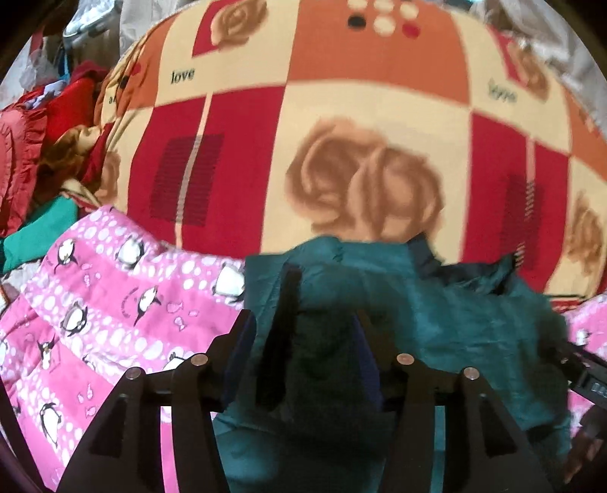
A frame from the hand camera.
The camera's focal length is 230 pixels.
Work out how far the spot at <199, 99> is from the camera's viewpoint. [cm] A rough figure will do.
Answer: 29
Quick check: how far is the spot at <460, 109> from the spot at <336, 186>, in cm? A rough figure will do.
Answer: 21
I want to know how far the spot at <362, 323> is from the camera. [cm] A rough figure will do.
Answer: 10
